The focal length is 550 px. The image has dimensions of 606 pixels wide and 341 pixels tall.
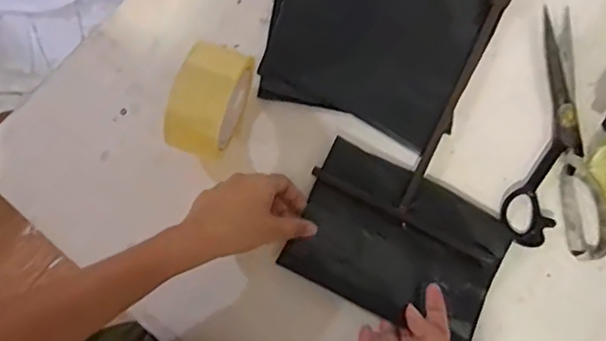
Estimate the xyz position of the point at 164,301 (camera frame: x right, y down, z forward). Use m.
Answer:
(-0.125, 0.117, 0.502)

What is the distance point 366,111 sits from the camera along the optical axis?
1.824ft

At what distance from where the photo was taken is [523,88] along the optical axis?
0.557 metres

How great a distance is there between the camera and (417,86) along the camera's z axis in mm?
563

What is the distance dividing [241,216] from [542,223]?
0.290 metres

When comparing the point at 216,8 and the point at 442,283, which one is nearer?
the point at 442,283

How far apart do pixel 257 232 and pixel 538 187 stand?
0.916 ft

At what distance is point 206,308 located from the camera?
509 mm

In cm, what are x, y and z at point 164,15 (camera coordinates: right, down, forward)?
(-14.5, -16.2, 56.6)

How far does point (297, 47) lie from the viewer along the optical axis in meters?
0.564

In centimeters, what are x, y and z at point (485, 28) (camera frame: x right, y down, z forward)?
(18.6, -14.5, 56.2)

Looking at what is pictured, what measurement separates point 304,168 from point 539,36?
0.279m

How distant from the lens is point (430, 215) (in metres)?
0.524

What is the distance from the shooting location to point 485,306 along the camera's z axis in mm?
526

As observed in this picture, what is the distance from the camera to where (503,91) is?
558mm

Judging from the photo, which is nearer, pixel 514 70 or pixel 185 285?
pixel 185 285

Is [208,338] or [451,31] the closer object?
[208,338]

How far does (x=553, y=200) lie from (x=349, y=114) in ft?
0.693

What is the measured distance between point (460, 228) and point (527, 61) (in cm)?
18.9

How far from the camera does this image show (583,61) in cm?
57.0

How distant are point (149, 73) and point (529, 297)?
0.426 meters
